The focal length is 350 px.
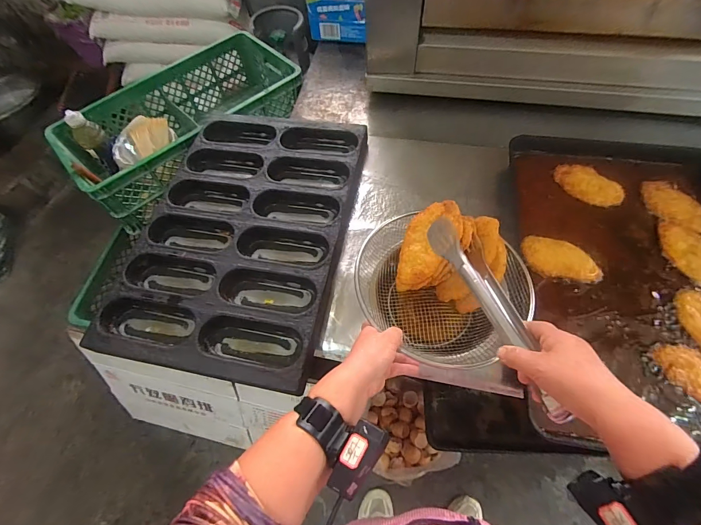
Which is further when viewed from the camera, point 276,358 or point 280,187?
point 280,187

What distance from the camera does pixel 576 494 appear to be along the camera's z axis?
1.000 feet

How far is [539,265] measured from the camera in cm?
64.9

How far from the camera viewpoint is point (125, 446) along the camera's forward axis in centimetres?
121.6

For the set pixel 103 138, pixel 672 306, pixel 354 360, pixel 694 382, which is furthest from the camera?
pixel 103 138

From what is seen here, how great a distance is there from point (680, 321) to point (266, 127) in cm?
91.6

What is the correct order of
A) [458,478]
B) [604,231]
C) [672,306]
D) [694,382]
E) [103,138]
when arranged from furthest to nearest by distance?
[458,478] → [103,138] → [604,231] → [672,306] → [694,382]

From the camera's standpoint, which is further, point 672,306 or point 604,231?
point 604,231

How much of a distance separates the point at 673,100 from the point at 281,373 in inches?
42.33

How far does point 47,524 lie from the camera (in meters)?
1.115

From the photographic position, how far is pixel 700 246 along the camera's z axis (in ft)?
2.124

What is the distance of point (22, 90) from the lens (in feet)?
6.689

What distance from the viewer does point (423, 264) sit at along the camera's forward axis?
52.1 centimetres

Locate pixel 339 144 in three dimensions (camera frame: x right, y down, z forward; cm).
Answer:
(-2.6, -28.8, 85.2)

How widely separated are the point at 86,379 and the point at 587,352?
5.268ft

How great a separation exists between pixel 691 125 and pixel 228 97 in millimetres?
1351

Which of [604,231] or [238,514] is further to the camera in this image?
[604,231]

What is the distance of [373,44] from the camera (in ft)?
2.791

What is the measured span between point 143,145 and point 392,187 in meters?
0.779

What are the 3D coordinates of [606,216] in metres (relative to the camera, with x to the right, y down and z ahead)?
(0.510, -0.092, 0.698)

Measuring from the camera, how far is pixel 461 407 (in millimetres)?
703

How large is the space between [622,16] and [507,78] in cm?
23.6

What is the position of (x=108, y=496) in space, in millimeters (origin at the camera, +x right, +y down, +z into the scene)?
(-815, 790, 1183)
